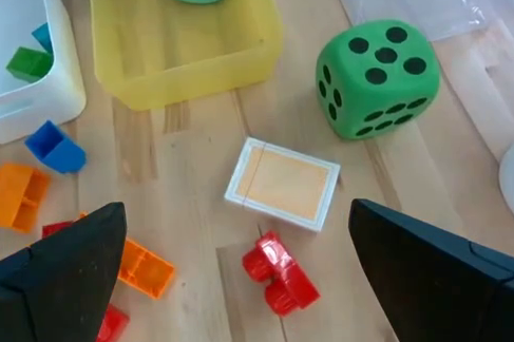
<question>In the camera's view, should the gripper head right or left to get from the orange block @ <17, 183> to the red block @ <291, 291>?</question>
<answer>Right</answer>
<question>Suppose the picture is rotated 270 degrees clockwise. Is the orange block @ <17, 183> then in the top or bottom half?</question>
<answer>Bottom</answer>
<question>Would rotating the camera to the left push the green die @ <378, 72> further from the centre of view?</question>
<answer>Yes</answer>
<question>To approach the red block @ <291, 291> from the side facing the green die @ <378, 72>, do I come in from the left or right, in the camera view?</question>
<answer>Right</answer>
